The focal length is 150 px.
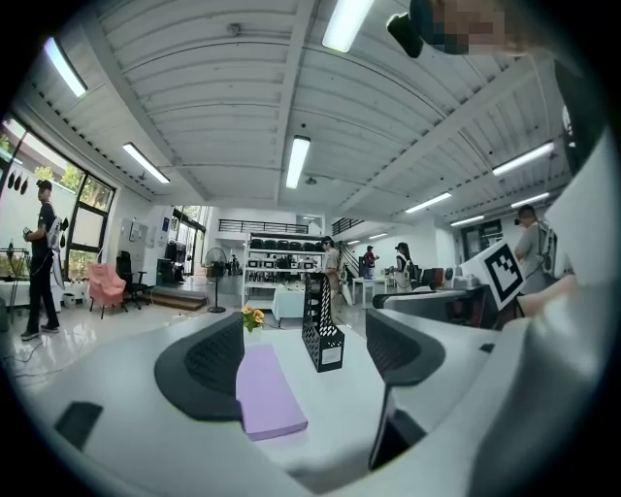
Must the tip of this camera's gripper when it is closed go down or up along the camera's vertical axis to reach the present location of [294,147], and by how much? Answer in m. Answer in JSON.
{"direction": "up", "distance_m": 1.223}

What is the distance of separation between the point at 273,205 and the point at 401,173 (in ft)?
10.320

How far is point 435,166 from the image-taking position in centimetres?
202.7

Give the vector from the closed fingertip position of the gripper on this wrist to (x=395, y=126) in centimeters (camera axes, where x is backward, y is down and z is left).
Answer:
(-136.2, -160.8, -116.3)

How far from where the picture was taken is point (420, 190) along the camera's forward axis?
2927 millimetres

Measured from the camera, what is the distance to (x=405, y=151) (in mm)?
1869

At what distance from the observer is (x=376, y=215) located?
14.786ft

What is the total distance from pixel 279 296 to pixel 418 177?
140.81 inches

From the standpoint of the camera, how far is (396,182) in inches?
109.63

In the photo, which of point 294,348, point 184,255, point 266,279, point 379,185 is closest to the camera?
point 294,348

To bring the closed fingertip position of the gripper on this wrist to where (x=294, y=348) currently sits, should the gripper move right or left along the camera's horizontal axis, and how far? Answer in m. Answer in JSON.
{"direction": "left", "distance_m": 0.061}

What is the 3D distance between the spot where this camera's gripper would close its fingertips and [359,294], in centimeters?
542.0

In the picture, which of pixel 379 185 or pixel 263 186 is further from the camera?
pixel 263 186

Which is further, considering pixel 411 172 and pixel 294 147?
pixel 411 172

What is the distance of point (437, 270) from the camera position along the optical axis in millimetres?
3616

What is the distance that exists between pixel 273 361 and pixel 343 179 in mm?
3135

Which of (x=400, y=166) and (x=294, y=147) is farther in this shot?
(x=400, y=166)

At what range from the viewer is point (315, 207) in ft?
13.457

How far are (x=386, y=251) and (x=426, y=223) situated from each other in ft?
5.891

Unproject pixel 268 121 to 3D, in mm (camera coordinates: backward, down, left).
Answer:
(-1533, -1561, 509)

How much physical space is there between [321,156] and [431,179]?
2406 millimetres

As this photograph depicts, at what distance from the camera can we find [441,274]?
3505mm

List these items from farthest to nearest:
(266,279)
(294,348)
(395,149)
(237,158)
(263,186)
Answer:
1. (266,279)
2. (263,186)
3. (237,158)
4. (395,149)
5. (294,348)

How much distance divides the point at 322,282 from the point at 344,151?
2.251m

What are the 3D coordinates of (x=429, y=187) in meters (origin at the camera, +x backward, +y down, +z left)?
(-2.730, -1.291, -2.851)

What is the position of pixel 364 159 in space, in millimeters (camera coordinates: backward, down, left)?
(-2240, -1439, -977)

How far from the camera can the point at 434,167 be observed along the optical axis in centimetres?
205.8
